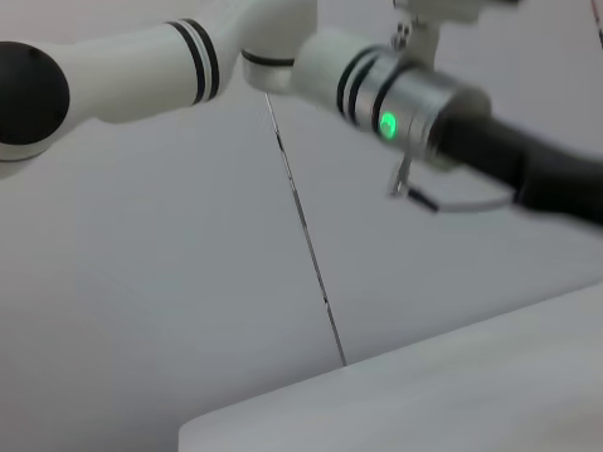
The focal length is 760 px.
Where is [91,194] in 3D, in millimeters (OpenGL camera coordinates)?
(-233, 35, -858)

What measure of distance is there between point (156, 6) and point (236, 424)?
455 mm

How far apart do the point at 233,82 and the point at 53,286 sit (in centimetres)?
30.4

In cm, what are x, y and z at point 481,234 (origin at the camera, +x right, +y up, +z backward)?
(21.7, -1.1, -91.3)

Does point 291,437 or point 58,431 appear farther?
point 58,431

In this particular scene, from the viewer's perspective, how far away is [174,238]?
0.87 metres

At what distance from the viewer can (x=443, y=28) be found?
34.76 inches

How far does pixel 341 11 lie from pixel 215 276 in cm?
33.4

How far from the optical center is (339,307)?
90.2 centimetres

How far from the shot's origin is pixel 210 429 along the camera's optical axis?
2.603 feet

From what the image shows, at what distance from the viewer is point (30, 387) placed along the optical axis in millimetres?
866

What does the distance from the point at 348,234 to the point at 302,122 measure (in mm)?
141

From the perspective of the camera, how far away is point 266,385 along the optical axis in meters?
0.90

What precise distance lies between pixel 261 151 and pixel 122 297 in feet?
0.75

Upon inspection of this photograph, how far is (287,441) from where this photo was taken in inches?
27.32

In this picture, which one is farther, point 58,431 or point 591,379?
point 58,431

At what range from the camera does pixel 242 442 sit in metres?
0.72

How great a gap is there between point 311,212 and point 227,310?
151mm

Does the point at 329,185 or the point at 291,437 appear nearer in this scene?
the point at 291,437

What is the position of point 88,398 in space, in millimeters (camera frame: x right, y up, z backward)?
(-240, -195, -873)

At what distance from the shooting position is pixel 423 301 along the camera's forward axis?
91.2 centimetres
